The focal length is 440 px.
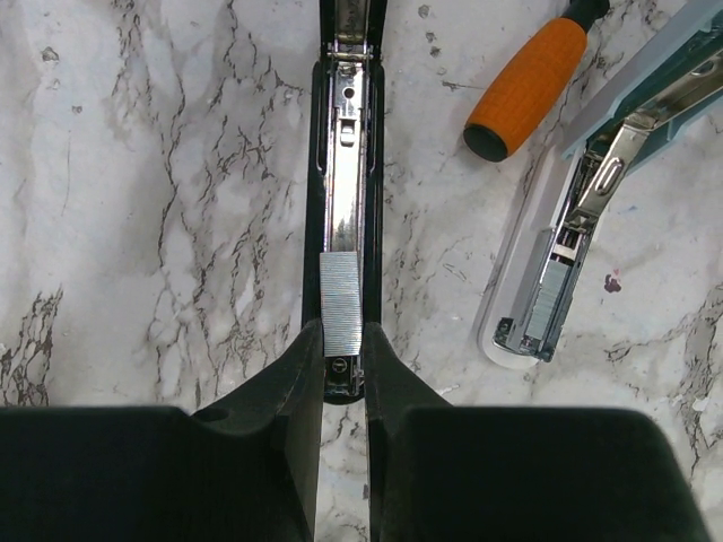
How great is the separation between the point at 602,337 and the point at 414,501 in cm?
21.3

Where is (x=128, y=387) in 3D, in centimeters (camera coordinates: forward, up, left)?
(20.2, -5.1, 10.9)

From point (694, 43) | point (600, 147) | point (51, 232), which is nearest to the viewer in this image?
point (694, 43)

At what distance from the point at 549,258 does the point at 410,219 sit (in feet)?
0.205

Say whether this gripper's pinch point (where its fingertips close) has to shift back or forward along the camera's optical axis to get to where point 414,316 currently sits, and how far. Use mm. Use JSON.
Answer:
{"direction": "forward", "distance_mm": 58}

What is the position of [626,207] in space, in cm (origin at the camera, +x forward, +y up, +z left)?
(21.0, 3.3, -12.5)

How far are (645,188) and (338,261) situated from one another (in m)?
0.163

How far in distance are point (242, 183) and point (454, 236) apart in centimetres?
10.0

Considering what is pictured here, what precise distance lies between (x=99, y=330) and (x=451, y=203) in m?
0.171

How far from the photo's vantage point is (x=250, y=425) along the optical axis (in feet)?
0.216

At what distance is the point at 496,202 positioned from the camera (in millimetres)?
207

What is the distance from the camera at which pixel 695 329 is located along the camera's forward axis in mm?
216

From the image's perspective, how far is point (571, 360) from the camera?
0.699 feet

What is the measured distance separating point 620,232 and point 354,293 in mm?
147

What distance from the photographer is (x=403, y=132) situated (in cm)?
20.2

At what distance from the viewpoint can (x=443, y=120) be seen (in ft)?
0.668

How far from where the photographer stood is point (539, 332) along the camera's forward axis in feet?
0.600

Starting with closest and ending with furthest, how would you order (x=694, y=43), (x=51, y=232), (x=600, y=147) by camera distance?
1. (x=694, y=43)
2. (x=600, y=147)
3. (x=51, y=232)

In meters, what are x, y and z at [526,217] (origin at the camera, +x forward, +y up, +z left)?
(0.199, 0.027, -0.073)

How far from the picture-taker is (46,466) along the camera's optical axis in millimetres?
32

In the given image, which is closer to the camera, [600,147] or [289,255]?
[600,147]

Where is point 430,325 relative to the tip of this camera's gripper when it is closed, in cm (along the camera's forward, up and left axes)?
(5.9, -0.4, -3.8)

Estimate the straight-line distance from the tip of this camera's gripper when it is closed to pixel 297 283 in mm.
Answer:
62

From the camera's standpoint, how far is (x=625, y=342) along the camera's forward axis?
0.702 feet

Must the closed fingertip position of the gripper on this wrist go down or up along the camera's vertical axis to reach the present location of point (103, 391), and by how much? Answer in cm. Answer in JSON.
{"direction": "down", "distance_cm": 3.4}

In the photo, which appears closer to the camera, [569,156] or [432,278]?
[569,156]
